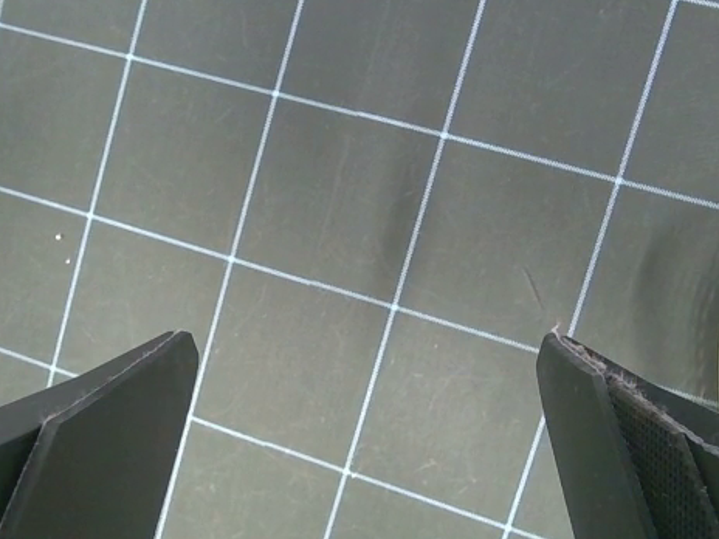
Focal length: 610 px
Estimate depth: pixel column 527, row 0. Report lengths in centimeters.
35.2 cm.
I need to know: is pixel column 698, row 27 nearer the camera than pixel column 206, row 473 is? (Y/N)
Y.
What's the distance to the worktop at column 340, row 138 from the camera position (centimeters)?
That's 37.5 cm.
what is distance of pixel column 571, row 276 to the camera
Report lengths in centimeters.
I'd estimate 35.1 cm.
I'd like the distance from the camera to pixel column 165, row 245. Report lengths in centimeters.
39.9 cm, roughly.
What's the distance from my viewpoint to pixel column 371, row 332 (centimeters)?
Its depth is about 37.4 cm.
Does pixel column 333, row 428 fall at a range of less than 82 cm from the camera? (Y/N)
Y.
